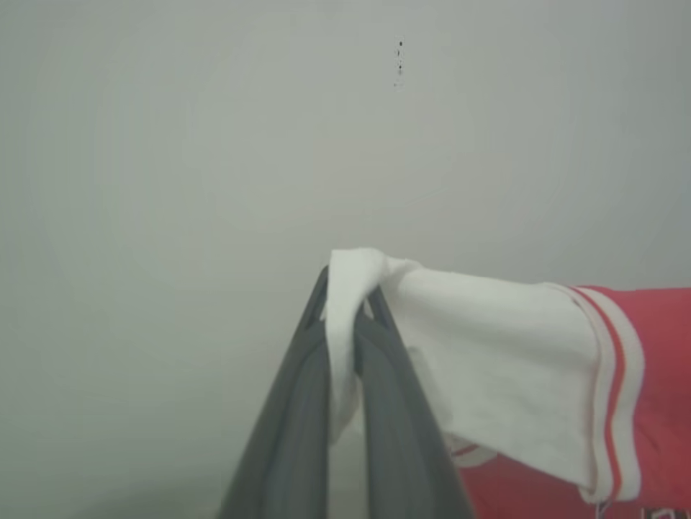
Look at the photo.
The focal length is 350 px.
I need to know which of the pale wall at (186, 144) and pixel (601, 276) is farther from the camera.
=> pixel (601, 276)
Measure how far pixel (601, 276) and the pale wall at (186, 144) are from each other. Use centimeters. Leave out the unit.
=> 61.8
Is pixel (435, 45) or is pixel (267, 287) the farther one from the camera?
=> pixel (267, 287)
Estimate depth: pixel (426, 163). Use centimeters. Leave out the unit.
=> 45.6
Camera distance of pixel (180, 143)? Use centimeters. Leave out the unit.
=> 42.7
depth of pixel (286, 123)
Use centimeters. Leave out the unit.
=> 42.9
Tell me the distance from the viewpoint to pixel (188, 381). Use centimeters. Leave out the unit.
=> 52.8
